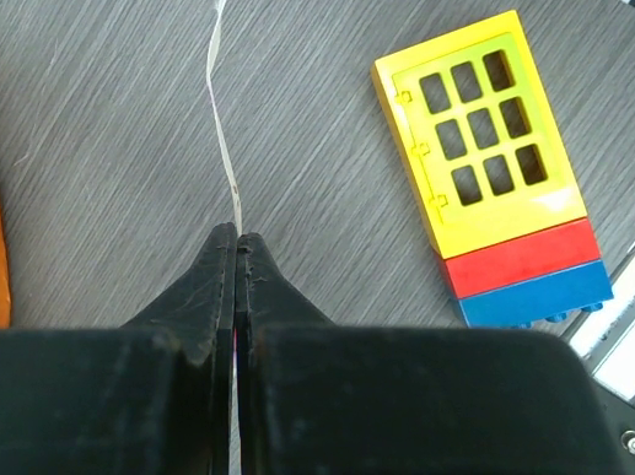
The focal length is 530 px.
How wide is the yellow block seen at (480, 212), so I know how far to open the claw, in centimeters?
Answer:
7 centimeters
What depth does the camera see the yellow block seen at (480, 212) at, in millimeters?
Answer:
236 millimeters
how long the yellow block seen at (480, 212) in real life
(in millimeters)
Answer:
94 millimeters
